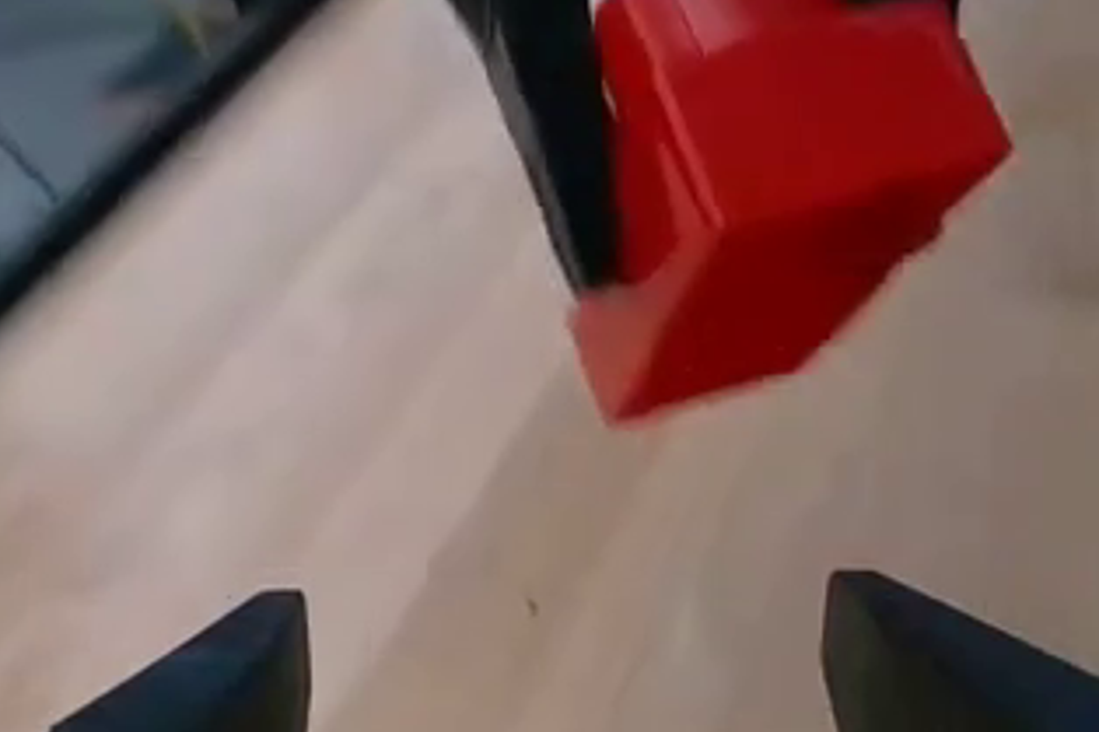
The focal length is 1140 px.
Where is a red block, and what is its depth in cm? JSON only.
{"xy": [813, 134], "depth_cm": 10.9}
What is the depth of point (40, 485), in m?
0.422
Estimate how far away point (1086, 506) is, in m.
0.253
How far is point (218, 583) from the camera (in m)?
0.346
